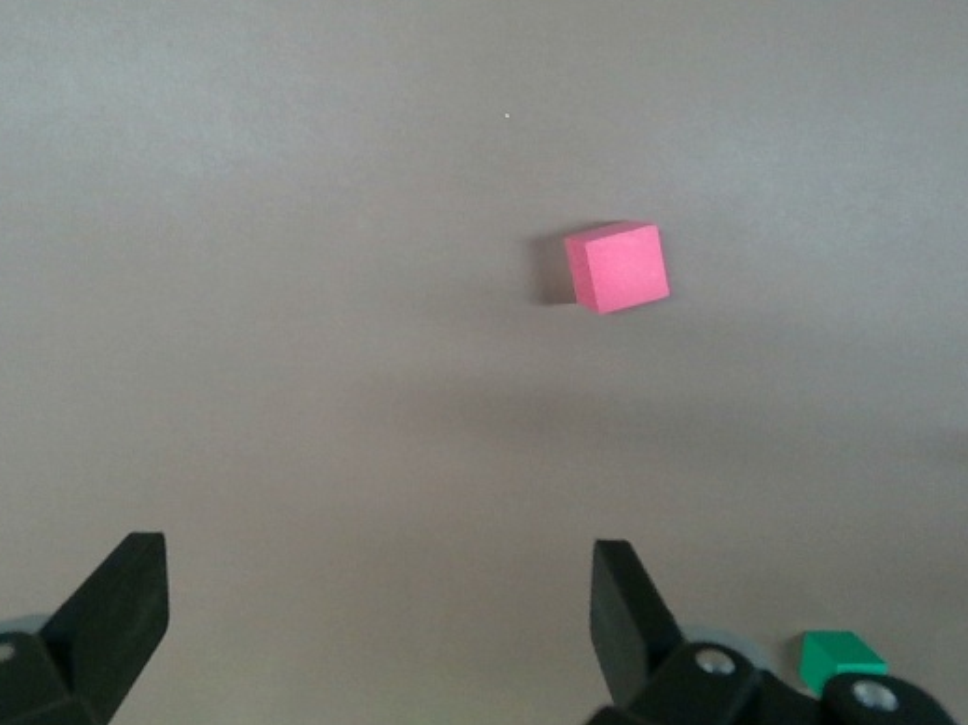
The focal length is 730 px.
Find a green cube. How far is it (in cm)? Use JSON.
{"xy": [827, 653], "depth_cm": 68.0}
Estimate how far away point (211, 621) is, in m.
0.658
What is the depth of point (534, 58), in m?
0.597
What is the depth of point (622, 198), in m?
0.622
